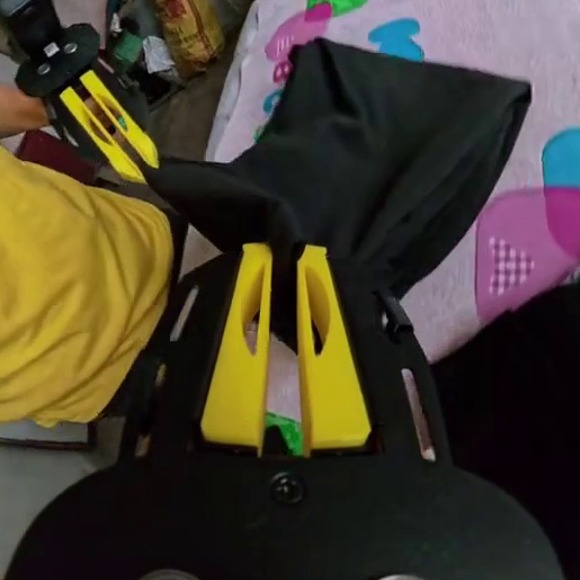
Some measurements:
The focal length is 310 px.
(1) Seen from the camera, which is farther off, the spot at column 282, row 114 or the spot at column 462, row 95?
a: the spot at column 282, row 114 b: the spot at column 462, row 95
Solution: a
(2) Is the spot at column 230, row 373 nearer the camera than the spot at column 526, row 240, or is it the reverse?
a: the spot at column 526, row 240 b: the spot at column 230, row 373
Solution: b
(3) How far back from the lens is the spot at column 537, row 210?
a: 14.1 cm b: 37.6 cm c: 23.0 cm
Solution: c
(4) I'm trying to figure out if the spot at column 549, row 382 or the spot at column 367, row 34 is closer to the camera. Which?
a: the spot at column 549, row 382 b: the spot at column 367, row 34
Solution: a
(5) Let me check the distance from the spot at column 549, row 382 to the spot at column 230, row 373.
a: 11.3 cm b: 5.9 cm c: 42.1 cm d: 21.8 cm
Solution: d
